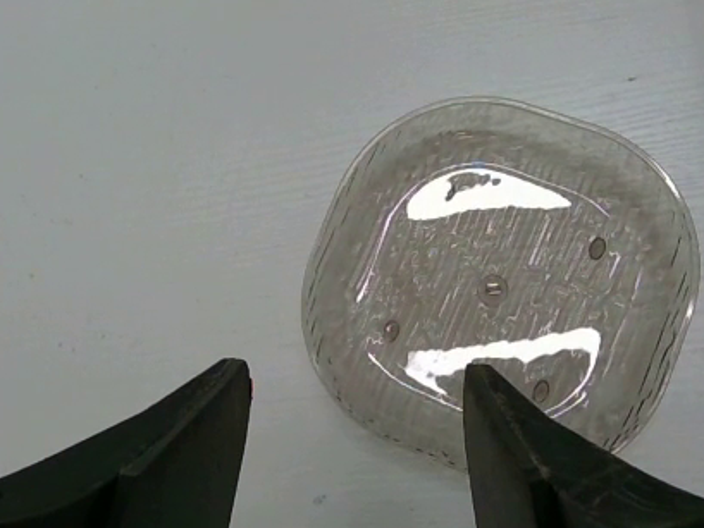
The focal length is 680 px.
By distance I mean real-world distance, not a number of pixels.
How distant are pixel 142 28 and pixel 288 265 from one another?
140mm

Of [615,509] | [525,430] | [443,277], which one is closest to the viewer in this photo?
[615,509]

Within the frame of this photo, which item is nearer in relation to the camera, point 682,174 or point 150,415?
point 150,415

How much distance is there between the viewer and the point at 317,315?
0.279 m

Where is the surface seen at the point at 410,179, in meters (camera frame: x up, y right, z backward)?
(0.036, 0.025, -0.291)

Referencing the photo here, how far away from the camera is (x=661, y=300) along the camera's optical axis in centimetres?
25.9

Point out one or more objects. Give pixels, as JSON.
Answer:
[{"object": "clear glass plate", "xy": [501, 289]}]

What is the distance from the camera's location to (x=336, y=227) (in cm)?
29.1

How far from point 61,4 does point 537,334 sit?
0.920 feet

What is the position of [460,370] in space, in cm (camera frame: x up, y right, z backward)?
(-4.4, 4.4, -27.3)

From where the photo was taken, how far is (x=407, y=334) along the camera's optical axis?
0.918 feet

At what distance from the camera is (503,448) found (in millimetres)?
94

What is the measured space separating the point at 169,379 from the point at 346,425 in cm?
8.2

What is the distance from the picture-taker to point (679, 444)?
253mm

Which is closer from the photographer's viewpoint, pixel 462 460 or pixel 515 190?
pixel 462 460

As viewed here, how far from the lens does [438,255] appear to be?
28.4 centimetres

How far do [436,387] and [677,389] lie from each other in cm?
9.4

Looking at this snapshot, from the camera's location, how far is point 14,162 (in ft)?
1.098
